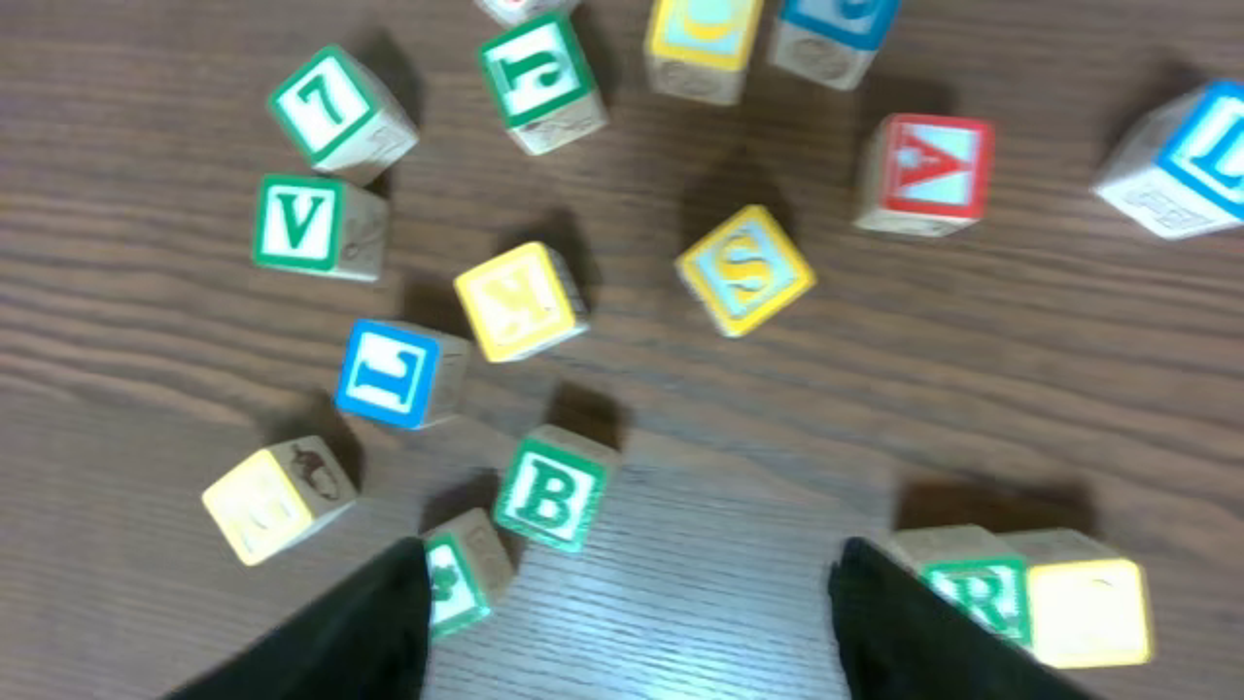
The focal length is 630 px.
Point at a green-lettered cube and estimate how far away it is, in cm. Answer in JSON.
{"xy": [321, 220], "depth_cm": 20.6}
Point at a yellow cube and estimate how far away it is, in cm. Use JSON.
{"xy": [745, 271], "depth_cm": 19.1}
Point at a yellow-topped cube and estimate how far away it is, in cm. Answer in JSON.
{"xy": [1085, 584], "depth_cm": 18.0}
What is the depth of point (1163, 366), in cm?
20.5
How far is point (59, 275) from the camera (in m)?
0.251
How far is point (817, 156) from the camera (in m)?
0.217
